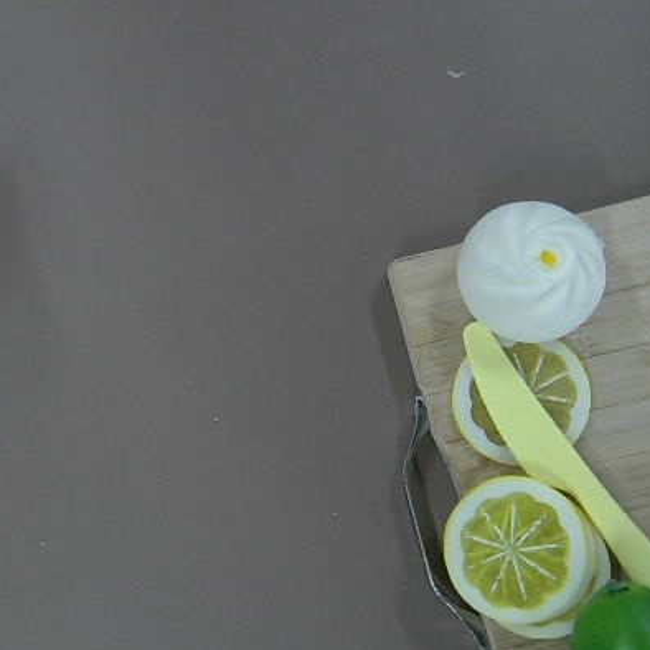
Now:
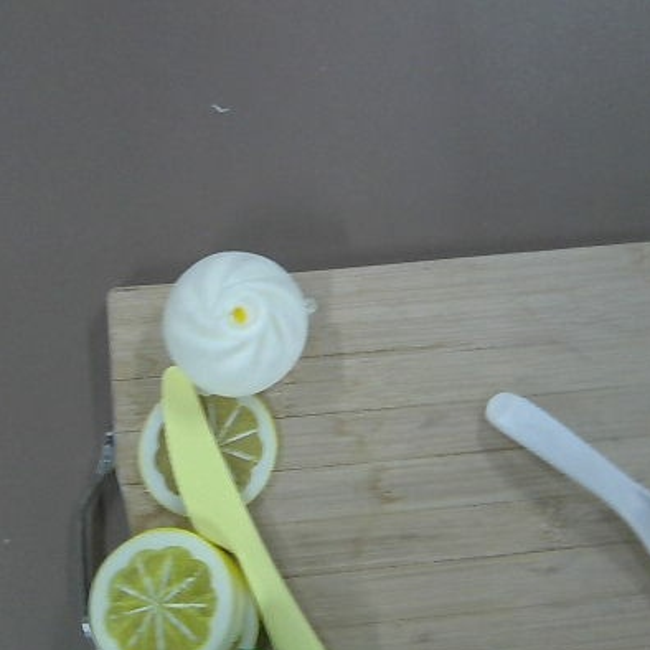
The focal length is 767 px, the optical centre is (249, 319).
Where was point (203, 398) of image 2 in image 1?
[507, 349]
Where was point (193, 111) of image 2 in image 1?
[433, 85]
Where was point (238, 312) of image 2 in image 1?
[546, 256]
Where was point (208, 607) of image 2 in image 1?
[561, 547]
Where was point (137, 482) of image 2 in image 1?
[457, 439]
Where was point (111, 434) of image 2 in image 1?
[420, 398]
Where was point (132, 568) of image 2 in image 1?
[479, 518]
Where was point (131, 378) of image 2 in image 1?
[430, 342]
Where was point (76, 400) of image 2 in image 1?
[376, 374]
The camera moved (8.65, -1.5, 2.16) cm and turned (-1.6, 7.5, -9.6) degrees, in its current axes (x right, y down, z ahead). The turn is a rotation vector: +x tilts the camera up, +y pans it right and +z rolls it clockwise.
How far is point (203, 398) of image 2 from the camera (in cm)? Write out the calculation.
Same point in image 1: (507, 349)
Lens distortion: small
Without the rotation = (507, 349) rotated by (1.6, -7.5, 9.6) degrees = (393, 360)
Disparity in x = 393 - 203 = 190 px
Pixels from centre = 393 - 249 = 144 px
Depth = (focal length * move right - pixels from centre * move ahead) / disparity = (767 * 8.65 - 144 * 2.16) / 190 = (6634.55 - 311.04) / 190 = 6323.51 / 190 = 33.3 cm
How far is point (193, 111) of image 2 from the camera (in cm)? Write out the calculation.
Same point in image 1: (433, 85)
Lens distortion: small
Without the rotation = (433, 85) rotated by (1.6, -7.5, 9.6) degrees = (368, 93)
Disparity in x = 368 - 193 = 175 px
Pixels from centre = 368 - 249 = 119 px
Depth = (focal length * move right - pixels from centre * move ahead) / disparity = (767 * 8.65 - 119 * 2.16) / 175 = (6634.55 - 257.04) / 175 = 6377.51 / 175 = 36.4 cm
